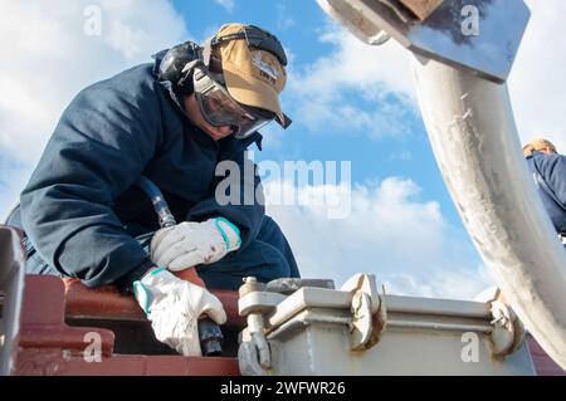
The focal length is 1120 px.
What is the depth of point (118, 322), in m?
2.558
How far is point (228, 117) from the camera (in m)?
3.165
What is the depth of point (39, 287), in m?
2.126
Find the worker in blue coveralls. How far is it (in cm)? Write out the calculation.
Position in the image: (180, 162)
Edge pixels: (110, 283), (245, 27)
Span in pixels = sqrt((245 - 110)^2 + (283 - 27)^2) = 289 px
Actual span: about 76.1 cm
Distance = focal length * actual span / span in pixels = 1120 * 76.1 / 289 = 294.9 cm
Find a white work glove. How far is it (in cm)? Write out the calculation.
Position in the image: (176, 309)
Edge pixels: (142, 278), (201, 352)
Span in pixels = sqrt((201 - 142)^2 + (352 - 278)^2) = 95 px
Actual span: about 21.0 cm
Distance = focal length * actual span / span in pixels = 1120 * 21.0 / 95 = 247.6 cm
